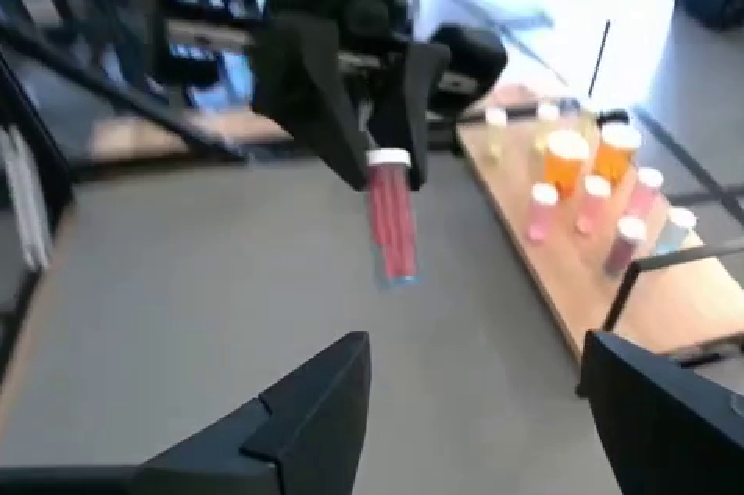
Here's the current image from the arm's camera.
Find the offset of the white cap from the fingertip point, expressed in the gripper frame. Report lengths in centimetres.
Left: 3.4 cm, up: 2.3 cm and forward: 13.8 cm
